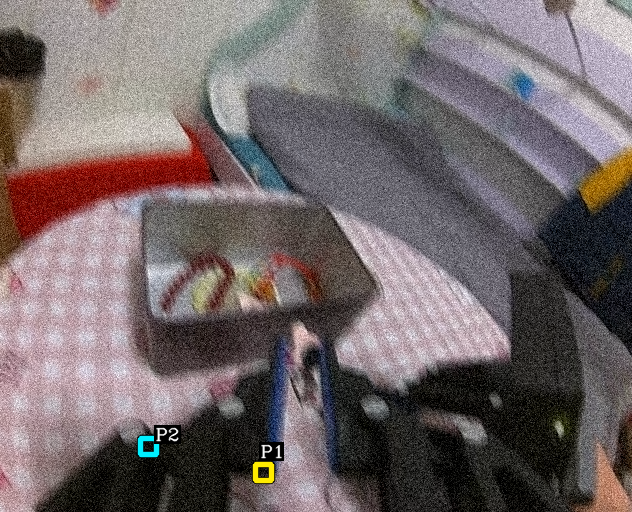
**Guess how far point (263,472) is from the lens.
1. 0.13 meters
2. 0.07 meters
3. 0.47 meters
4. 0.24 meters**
2. 0.07 meters

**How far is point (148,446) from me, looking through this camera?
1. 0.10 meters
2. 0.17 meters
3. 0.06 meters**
3. 0.06 meters

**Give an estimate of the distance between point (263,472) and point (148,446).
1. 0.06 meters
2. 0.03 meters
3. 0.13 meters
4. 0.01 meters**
2. 0.03 meters

